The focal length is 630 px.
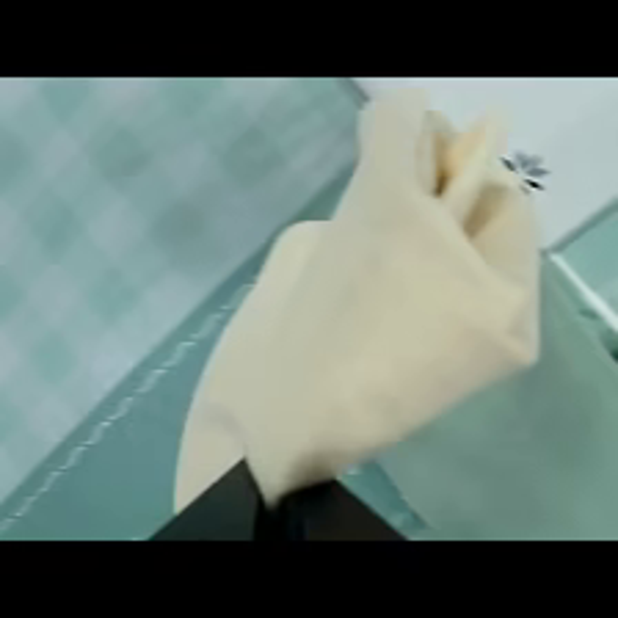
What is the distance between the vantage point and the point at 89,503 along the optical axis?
0.593 metres

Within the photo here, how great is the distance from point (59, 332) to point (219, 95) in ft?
0.826

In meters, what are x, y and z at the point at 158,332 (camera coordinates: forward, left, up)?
(0.554, 0.096, 0.010)

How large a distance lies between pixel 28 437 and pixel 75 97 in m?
0.310

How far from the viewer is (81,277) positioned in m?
0.563

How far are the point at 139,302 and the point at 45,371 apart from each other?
11.6 cm

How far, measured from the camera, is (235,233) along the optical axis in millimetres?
524

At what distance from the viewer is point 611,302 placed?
18.33 inches

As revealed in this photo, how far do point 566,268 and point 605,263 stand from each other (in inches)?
1.03

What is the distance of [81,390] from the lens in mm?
579

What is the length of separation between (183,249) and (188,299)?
0.139 feet

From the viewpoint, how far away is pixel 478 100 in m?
0.466

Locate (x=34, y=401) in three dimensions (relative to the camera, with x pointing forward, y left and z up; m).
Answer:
(0.591, 0.218, -0.054)

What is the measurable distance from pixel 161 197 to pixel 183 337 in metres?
0.121

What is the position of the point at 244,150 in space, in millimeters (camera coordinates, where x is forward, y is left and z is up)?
(513, 20, 157)

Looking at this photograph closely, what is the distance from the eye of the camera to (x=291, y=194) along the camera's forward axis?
0.508 m

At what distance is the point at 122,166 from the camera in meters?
0.540

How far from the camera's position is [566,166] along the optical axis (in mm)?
459
